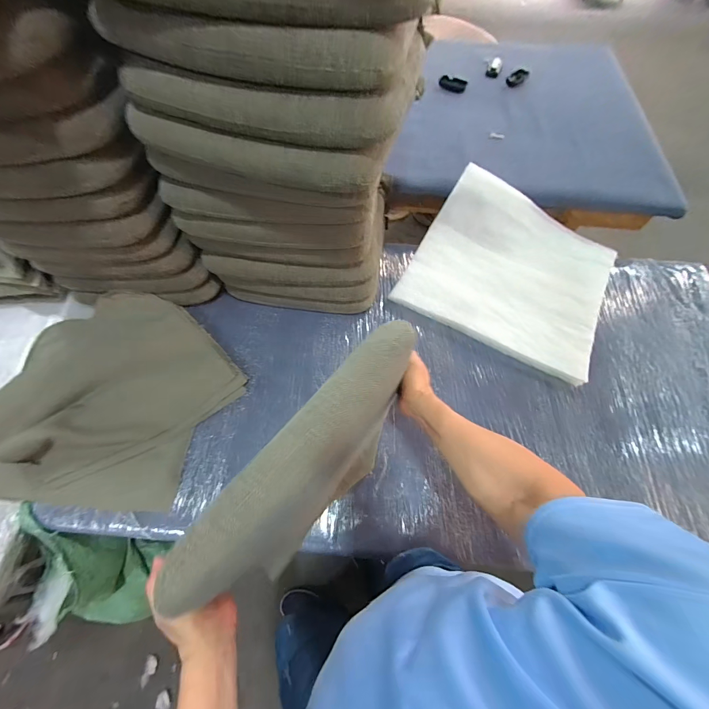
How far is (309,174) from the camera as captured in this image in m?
0.51

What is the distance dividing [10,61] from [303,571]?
142.0 centimetres

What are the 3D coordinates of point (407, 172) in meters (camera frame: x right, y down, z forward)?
(0.164, -0.567, 1.009)

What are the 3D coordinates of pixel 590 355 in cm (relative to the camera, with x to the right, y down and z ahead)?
(62.6, 0.2, 86.1)

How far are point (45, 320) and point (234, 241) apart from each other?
2.232 ft

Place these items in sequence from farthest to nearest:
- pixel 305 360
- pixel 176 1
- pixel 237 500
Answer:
pixel 305 360 > pixel 176 1 > pixel 237 500

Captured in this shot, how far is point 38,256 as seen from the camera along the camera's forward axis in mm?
812

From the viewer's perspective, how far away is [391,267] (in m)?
1.03

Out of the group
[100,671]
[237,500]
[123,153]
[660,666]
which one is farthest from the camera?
[100,671]

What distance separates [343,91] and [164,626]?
713 mm

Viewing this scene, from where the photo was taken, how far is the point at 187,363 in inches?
31.83

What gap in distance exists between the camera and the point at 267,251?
752 millimetres

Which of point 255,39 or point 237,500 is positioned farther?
point 255,39

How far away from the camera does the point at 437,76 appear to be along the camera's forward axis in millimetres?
1267

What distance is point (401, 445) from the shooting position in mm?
781

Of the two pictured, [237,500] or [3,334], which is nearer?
[237,500]

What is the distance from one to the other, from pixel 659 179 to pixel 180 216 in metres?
1.36

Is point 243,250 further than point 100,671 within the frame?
No

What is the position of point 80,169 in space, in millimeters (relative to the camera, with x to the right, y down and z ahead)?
(-491, -331, 581)

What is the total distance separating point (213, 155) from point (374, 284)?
490mm

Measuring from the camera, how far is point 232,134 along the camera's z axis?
19.03 inches

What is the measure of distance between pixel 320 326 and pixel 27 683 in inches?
58.76

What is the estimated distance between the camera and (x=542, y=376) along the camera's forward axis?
2.861 ft
